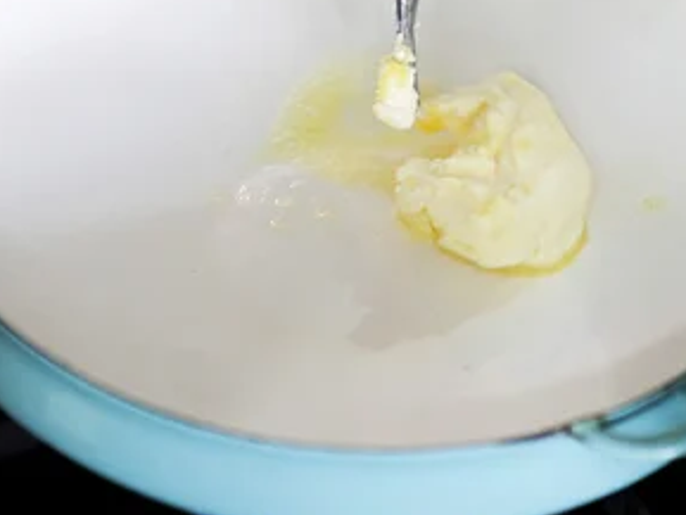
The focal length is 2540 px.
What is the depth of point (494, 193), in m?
0.749
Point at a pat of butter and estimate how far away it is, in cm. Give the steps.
Location: (499, 179)
Endpoints: (447, 96), (554, 269)
Span in the image = √((554 - 447)² + (269 - 96)²) = 203 px
Physical span ≈ 6.1 cm
Depth = focal length · physical span / span in the image = 2540 · 6.1 / 203 = 76.3 cm
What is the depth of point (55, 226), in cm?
75.8
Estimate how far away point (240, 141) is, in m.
0.793
